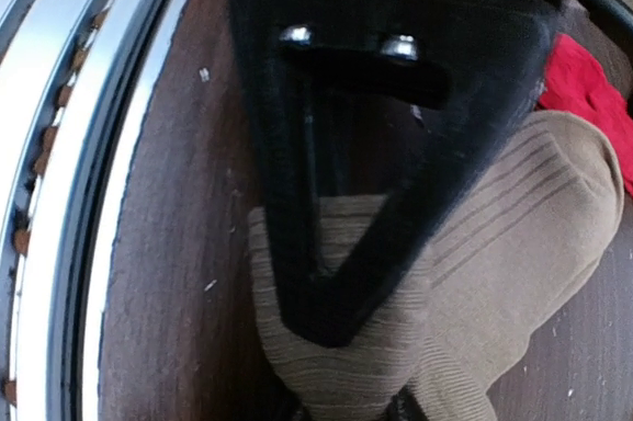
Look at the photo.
1. hmm, the plain tan ribbed fabric sock at 521,245... left of my hand or right?
Right
2. Tell me the along-axis distance from the gripper's tips to the plain tan ribbed fabric sock at 521,245. A rough figure will do. Say it as you would aloud.
Five centimetres
